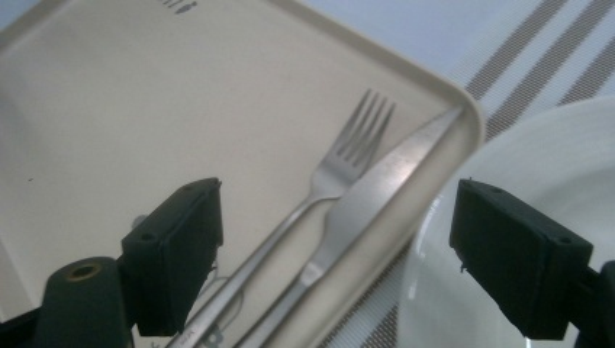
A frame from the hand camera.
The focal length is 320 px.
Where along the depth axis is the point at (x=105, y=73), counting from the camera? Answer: Around 0.251 metres.
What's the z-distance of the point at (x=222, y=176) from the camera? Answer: Around 0.197 metres.
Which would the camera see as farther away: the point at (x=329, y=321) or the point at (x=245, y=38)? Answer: The point at (x=245, y=38).
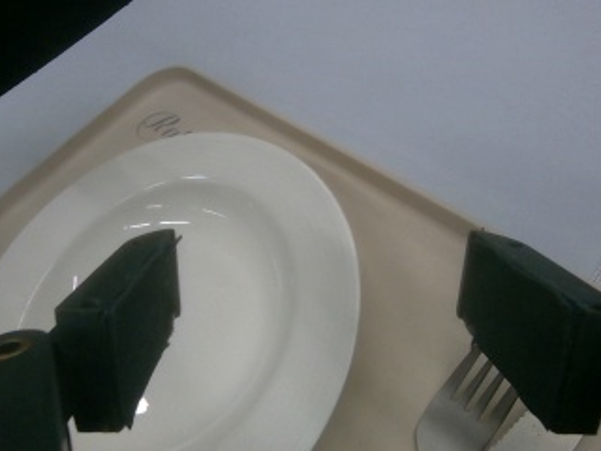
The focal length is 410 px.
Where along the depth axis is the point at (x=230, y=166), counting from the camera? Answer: Around 0.230 metres.
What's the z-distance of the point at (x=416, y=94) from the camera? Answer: Around 0.267 metres.
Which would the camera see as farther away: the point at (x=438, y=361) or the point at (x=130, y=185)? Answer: The point at (x=130, y=185).
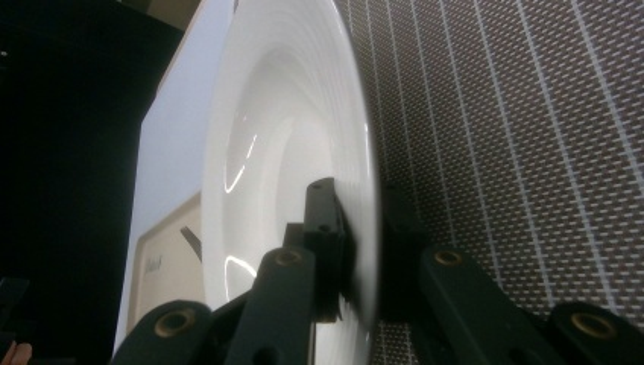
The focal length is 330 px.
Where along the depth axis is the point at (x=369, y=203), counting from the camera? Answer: Around 0.074 metres.
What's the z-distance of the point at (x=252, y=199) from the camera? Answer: Around 0.225 metres.
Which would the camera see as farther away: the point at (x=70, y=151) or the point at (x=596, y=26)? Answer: The point at (x=70, y=151).
